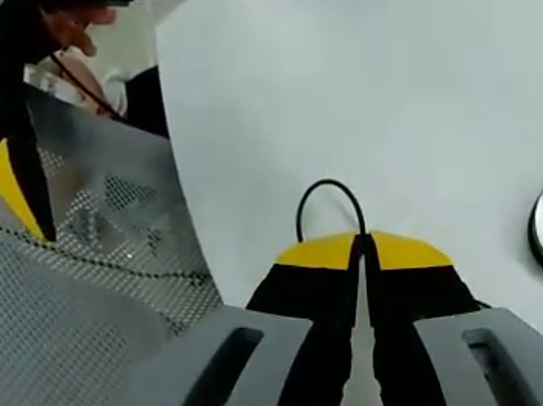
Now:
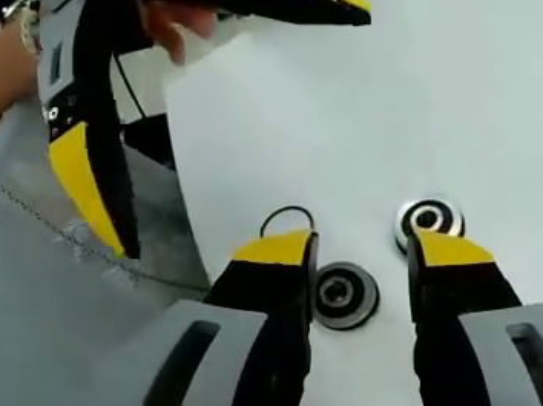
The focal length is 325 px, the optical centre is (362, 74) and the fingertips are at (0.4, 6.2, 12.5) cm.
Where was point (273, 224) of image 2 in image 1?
[310, 214]
